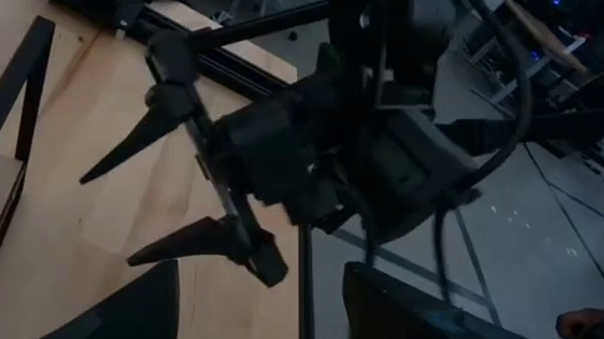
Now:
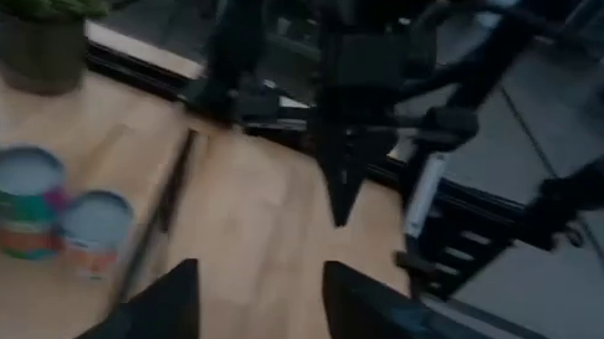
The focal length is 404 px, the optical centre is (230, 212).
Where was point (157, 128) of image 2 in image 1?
[10, 18]
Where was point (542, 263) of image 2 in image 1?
hidden
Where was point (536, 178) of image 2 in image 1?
hidden
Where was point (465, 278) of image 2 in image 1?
[349, 213]
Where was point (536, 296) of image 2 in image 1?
hidden
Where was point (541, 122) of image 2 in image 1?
hidden
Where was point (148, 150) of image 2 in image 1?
out of view
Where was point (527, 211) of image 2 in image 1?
hidden
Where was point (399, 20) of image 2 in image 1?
moved
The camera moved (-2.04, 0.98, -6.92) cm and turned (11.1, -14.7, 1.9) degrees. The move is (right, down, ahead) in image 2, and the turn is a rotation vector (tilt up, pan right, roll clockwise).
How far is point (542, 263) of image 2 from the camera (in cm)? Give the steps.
Match in image 1: hidden, so can't triangulate
Depth by eye ≈ 216.3 cm
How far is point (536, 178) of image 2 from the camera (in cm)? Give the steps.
Match in image 1: hidden, so can't triangulate
Depth by eye ≈ 284.4 cm
